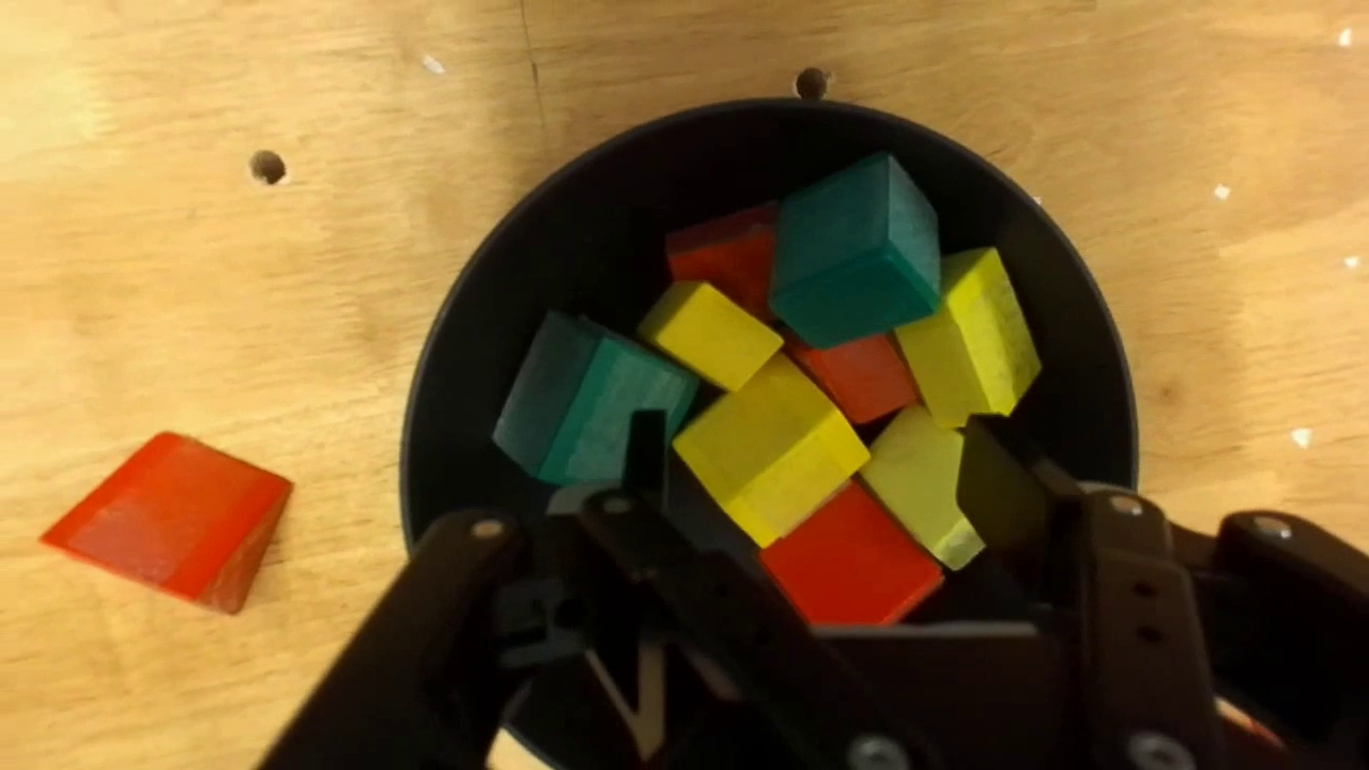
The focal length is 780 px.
Hey, how wide's the big green block located at (858, 247)? I'd put it at 4.2cm.
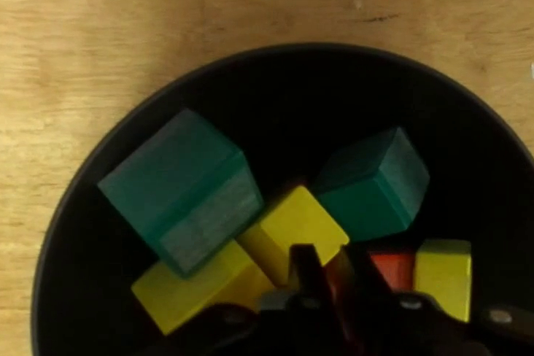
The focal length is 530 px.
Hey, how wide's the green block located at (181, 190)? I'd put it at 4.0cm.
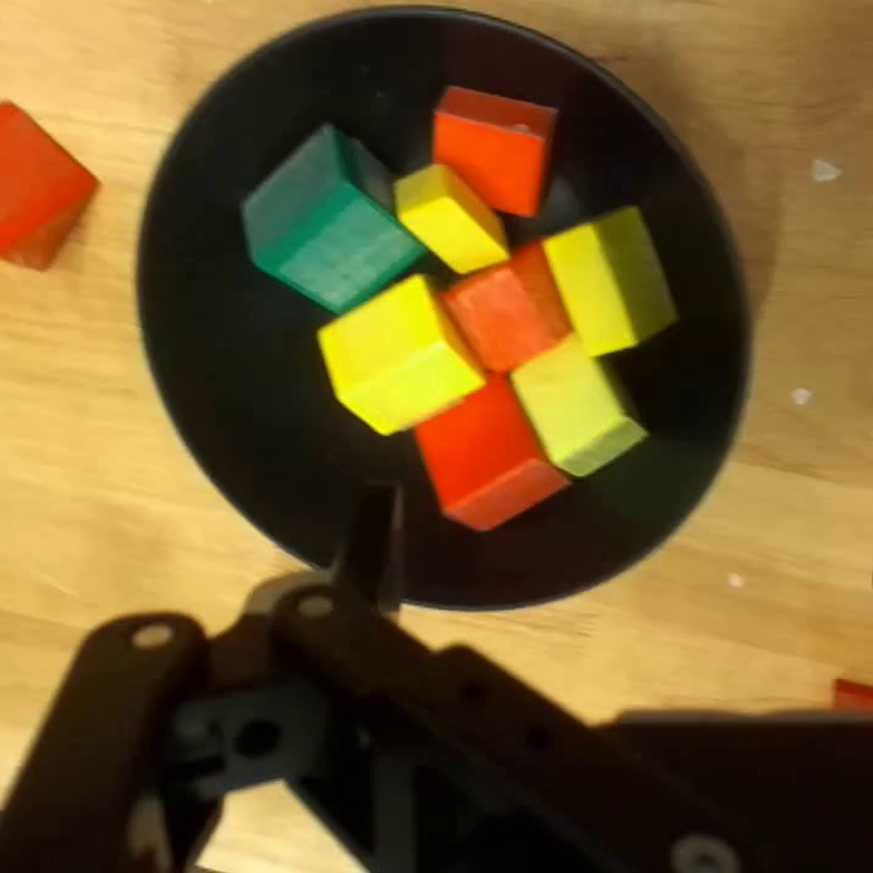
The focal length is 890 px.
Hey, how wide's the large yellow block located at (403, 367)? I'd put it at 4.4cm.
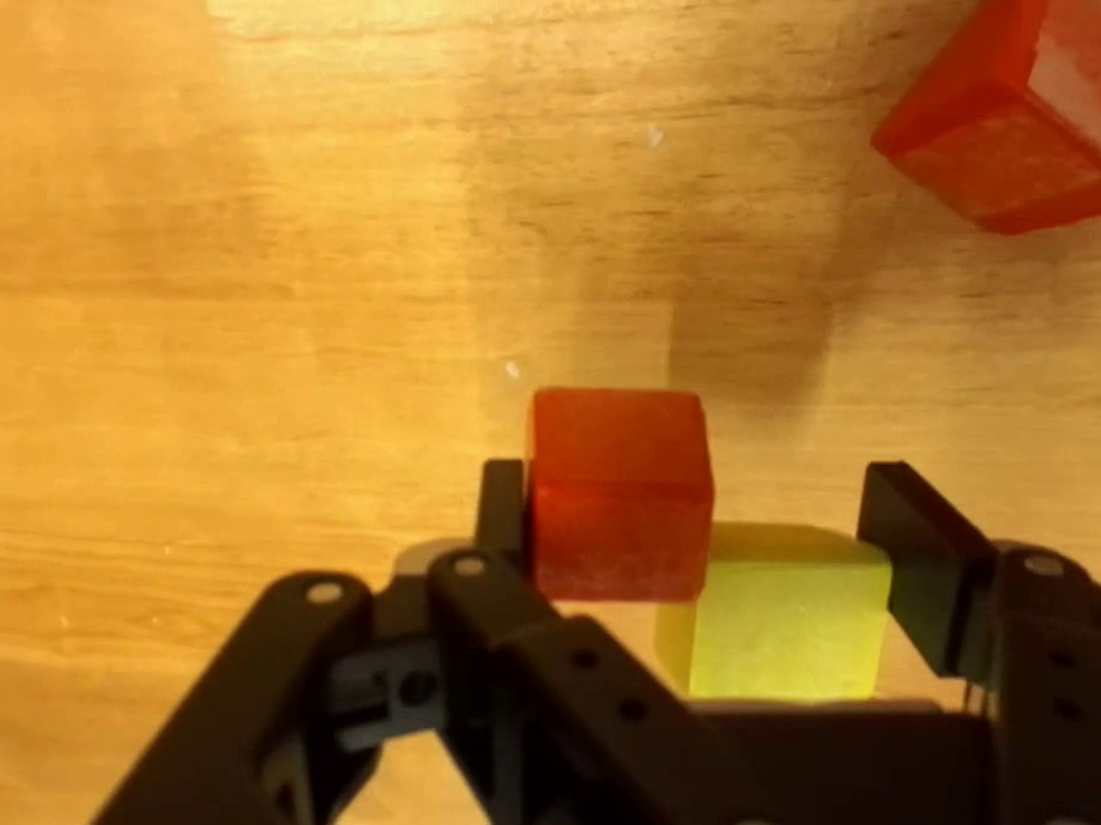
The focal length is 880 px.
Hey, how wide's the red block located at (622, 486)? I'd put it at 3.0cm.
